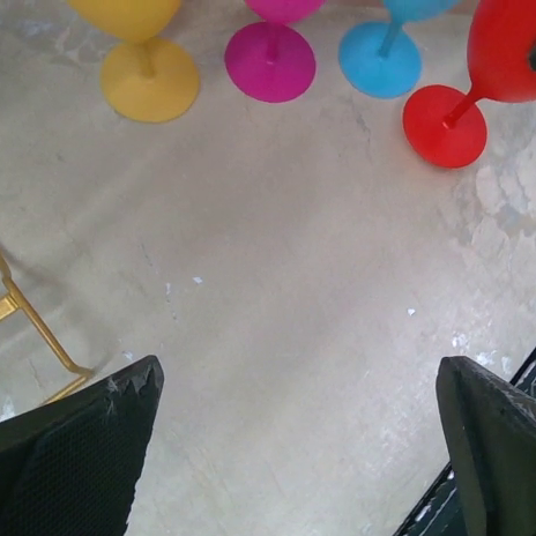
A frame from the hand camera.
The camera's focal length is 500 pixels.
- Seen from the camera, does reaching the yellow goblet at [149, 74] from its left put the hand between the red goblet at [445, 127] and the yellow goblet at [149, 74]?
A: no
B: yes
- A: no
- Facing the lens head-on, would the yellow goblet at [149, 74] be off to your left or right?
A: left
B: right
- B: right
